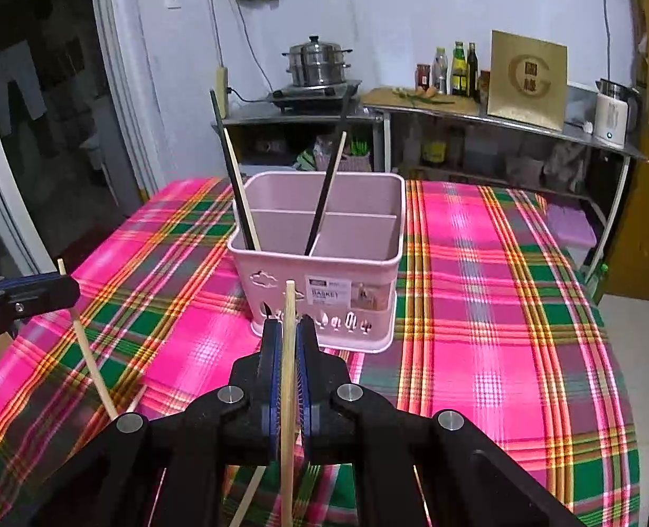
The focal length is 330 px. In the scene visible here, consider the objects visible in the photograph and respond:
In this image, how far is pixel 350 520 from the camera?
18.0 cm

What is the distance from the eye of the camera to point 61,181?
7.167 ft

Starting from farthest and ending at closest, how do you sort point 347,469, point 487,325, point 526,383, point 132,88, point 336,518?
point 132,88 → point 487,325 → point 526,383 → point 347,469 → point 336,518

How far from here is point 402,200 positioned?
0.828 feet

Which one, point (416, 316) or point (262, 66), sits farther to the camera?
point (262, 66)

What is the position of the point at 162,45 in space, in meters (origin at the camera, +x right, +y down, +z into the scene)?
(-0.579, -0.813, 0.892)

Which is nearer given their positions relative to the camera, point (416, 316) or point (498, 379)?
point (498, 379)

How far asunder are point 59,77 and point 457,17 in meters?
2.944

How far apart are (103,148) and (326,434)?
211.4 cm

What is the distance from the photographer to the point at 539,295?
13.10 inches

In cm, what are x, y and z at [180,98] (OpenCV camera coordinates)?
(-54.9, -64.7, 106.3)

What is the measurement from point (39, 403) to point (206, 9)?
4.843 ft

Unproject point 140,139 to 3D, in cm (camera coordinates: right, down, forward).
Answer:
(-70.3, -48.1, 104.2)

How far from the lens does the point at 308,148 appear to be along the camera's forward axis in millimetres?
1339

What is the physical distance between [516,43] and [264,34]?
124.0 centimetres

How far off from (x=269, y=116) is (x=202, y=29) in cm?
50.6

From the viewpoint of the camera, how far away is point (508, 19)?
0.958m

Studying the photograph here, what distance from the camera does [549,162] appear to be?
1152 mm

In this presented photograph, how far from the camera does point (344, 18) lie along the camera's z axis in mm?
1221

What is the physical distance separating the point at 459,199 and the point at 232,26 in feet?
4.425

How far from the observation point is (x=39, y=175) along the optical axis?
6.378 ft

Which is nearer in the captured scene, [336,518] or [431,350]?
[336,518]

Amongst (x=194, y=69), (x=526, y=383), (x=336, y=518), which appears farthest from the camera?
(x=194, y=69)
